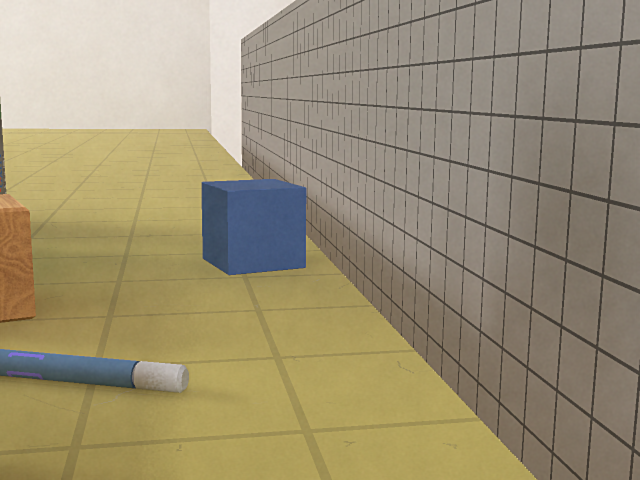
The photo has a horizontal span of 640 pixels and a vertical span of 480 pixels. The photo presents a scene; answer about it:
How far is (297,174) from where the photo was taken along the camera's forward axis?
39.80 inches

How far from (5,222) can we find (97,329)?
5.0cm

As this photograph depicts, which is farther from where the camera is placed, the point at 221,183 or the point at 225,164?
the point at 225,164

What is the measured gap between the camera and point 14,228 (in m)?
0.282

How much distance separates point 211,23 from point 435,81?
229.7cm

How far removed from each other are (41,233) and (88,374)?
10.40 inches

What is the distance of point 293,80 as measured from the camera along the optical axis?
3.360ft

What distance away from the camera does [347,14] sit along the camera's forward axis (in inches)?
27.83

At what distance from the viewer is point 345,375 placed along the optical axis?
0.777 feet

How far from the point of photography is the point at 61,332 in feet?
0.905

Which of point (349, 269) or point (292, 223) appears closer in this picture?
point (292, 223)

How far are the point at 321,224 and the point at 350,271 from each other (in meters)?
0.145

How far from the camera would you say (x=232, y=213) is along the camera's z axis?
35.9 centimetres

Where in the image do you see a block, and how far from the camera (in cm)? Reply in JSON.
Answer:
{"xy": [253, 225], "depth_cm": 36.4}

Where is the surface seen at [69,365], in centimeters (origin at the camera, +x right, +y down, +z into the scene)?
(-7.2, 3.6, 22.5)

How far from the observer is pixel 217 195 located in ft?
1.211

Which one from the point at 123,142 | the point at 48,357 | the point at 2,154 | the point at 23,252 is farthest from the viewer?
the point at 123,142

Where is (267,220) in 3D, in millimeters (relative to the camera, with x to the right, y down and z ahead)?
(-25, -9, 367)
